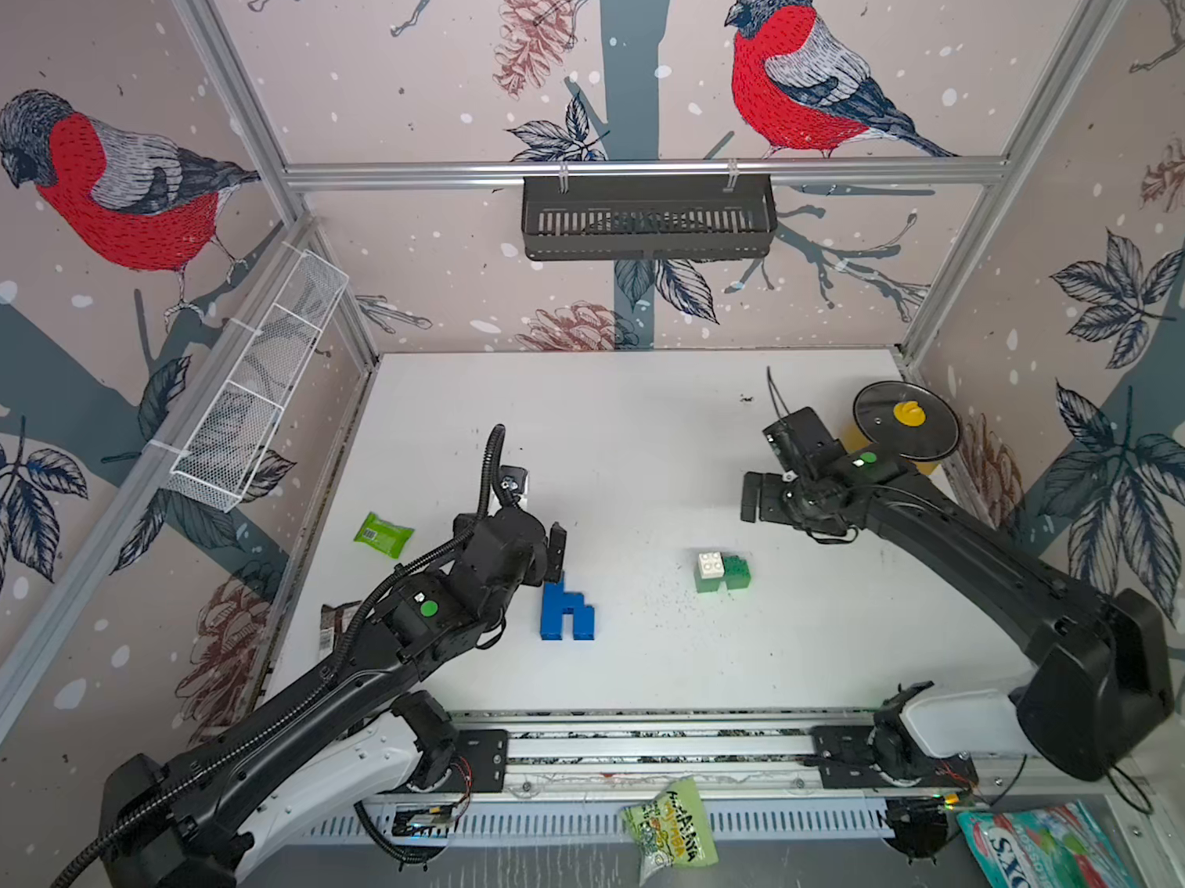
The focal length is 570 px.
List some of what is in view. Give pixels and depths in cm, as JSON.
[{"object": "white wire mesh basket", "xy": [214, 469], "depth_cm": 72.9}]
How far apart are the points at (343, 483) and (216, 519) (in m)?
0.231
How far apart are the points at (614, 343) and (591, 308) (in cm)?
10.7
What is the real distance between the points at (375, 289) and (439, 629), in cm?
84.3
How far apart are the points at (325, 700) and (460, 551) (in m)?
0.260
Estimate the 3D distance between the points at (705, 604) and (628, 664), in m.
0.150
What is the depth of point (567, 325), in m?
1.226
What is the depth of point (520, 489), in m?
0.666
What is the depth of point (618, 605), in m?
0.881
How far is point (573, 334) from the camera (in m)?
1.244
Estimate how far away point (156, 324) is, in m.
0.728
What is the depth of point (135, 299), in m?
0.691
